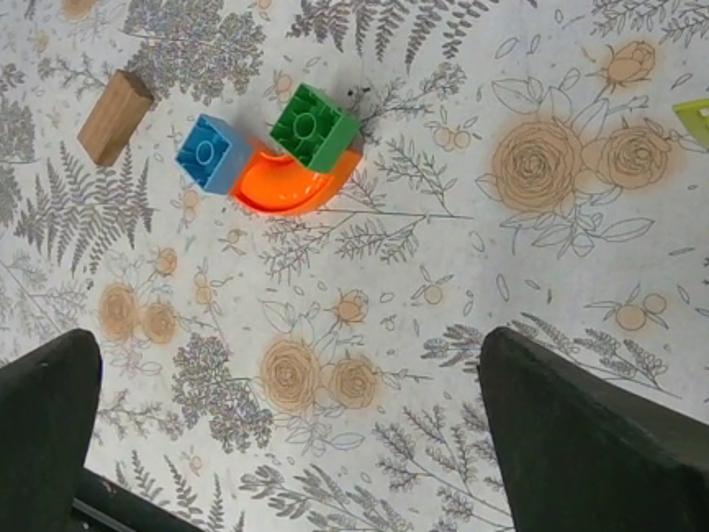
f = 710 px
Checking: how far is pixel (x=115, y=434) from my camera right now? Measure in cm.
About 47 centimeters.
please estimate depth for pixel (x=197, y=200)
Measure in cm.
That's 43 centimeters.
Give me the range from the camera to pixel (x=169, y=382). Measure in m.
Approximately 0.44 meters.
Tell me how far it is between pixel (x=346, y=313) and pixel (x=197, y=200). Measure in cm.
Roughly 13 centimeters.
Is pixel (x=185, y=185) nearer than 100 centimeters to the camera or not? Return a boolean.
True
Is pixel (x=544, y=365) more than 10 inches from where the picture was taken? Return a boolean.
False
